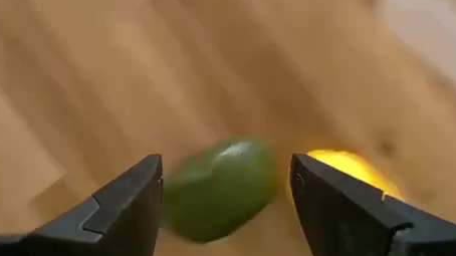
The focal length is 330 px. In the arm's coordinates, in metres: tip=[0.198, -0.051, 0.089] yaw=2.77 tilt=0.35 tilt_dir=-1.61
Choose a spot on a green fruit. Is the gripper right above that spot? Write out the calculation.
Green fruit: at (221, 186)
Spot straight below the gripper: (236, 142)
Offset right in the image: about -0.008 m
Offset up in the image: about -0.021 m
Image right, in the arm's axes = (cos(yaw), sin(yaw)) = (cos(2.77), sin(2.77)) = (-0.932, 0.363)
Image up, in the arm's axes = (-sin(yaw), cos(yaw)) = (-0.363, -0.932)
Move = offset right * image right + offset up * image up = -0.008 * (-0.932, 0.363) + (-0.021) * (-0.363, -0.932) = (0.015, 0.017) m
Goal = tip + move = (0.198, -0.051) + (0.015, 0.017) = (0.213, -0.034) m
Length of the move = sqrt(0.015^2 + 0.017^2) = 0.023 m
Lined up (within 0.02 m)? 0.023 >= 0.02, so no
